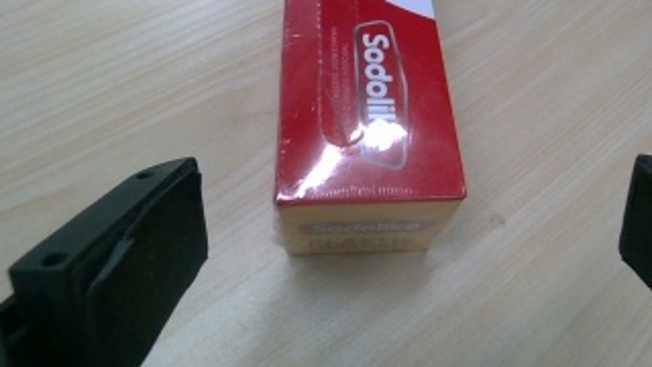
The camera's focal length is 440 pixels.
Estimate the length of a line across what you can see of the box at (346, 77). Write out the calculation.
True size ≈ 5.1 cm
Endpoints: (282, 77), (445, 77)
Apparent size = 445 − 282 = 163 px
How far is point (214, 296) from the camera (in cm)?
15.1
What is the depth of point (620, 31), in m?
0.230
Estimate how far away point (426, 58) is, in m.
0.143
